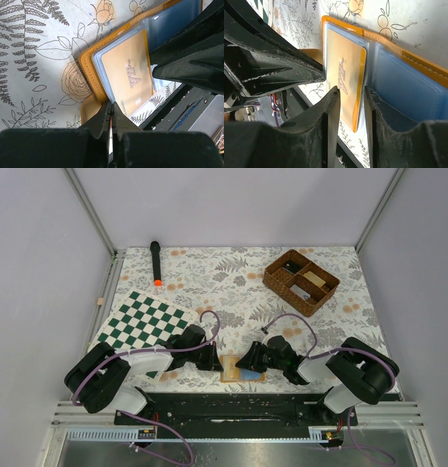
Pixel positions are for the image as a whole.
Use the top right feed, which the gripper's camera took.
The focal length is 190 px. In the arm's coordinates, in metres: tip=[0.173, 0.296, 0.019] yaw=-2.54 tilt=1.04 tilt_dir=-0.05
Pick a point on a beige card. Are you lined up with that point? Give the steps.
Beige card: at (345, 69)
Going straight down, the gripper lands at: (354, 89)
Offset right in the image: about -0.011 m
Offset up in the image: about 0.014 m
Image right, in the arm's axes = (cos(yaw), sin(yaw)) = (cos(-2.54), sin(-2.54)) = (-0.824, -0.566)
Image up, in the arm's axes = (-sin(yaw), cos(yaw)) = (0.566, -0.824)
Move = offset right * image right + offset up * image up = -0.011 * (-0.824, -0.566) + 0.014 * (0.566, -0.824) = (0.017, -0.005) m
Target = tip + move = (0.173, 0.296) + (0.017, -0.005) = (0.190, 0.291) m
Distance to move = sqrt(0.017^2 + (-0.005)^2) = 0.018 m
Lined up (within 0.02 m)? 0.018 < 0.02, so yes
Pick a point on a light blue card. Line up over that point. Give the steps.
Light blue card: at (413, 86)
Going straight down, the gripper lands at: (354, 89)
Offset right in the image: about 0.056 m
Offset up in the image: about 0.023 m
Image right, in the arm's axes = (cos(yaw), sin(yaw)) = (cos(-2.54), sin(-2.54)) = (-0.824, -0.566)
Image up, in the arm's axes = (-sin(yaw), cos(yaw)) = (0.566, -0.824)
Move = offset right * image right + offset up * image up = 0.056 * (-0.824, -0.566) + 0.023 * (0.566, -0.824) = (-0.033, -0.051) m
Target = tip + move = (0.173, 0.296) + (-0.033, -0.051) = (0.140, 0.245) m
Distance to move = sqrt((-0.033)^2 + (-0.051)^2) = 0.061 m
Already lined up (within 0.02 m)? 0.061 >= 0.02, so no
